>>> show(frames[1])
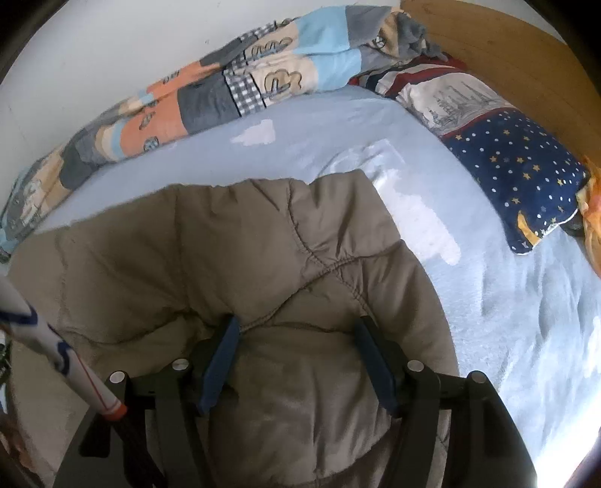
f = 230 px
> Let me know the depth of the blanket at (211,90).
0.368 metres
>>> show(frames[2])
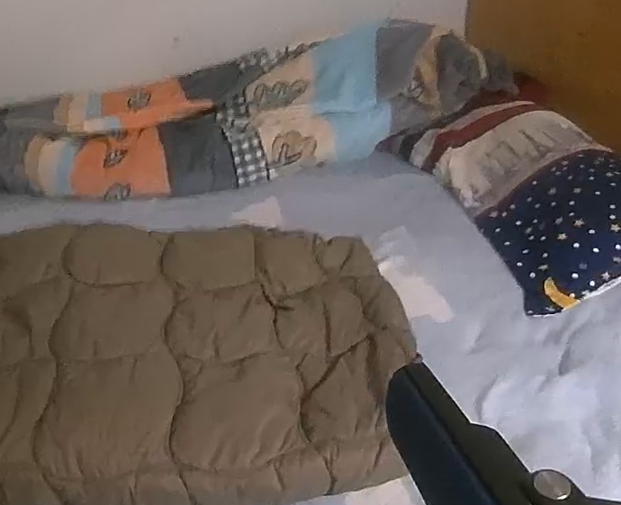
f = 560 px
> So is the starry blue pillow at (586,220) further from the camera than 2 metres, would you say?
No
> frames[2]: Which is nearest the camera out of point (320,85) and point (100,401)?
Point (100,401)
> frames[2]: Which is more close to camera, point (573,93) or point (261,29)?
Point (573,93)
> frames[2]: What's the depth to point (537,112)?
1.038 metres
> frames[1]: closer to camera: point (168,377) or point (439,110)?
Point (168,377)
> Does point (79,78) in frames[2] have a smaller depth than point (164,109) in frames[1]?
No
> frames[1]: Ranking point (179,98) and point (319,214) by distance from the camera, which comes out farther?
Point (179,98)
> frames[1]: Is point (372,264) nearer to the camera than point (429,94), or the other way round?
Point (372,264)
